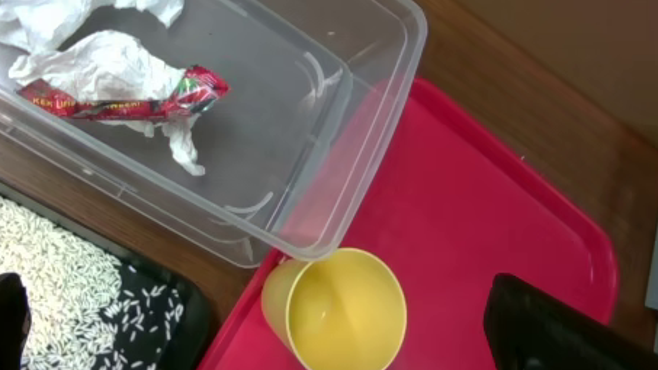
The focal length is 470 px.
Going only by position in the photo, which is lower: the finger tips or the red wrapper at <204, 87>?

The finger tips are lower in the photo.

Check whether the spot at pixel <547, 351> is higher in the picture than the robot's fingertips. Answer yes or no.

No.

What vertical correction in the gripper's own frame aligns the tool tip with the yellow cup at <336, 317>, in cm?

The gripper's vertical error to the yellow cup at <336, 317>, expressed in its own frame, is 18.1cm down.

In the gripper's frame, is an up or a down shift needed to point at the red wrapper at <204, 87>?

To aim directly at the red wrapper at <204, 87>, the end effector must shift, in its own frame, down.

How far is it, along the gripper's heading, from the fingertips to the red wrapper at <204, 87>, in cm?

The forward distance from the fingertips along the tool axis to the red wrapper at <204, 87> is 21.3cm.

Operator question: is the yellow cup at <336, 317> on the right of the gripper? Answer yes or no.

yes

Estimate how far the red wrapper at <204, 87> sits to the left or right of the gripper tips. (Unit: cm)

For the fingers to line up with the red wrapper at <204, 87>, the hand should shift 3.6cm left.

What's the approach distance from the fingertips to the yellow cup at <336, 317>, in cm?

The gripper's remaining advance to be level with the yellow cup at <336, 317> is 16.1cm.

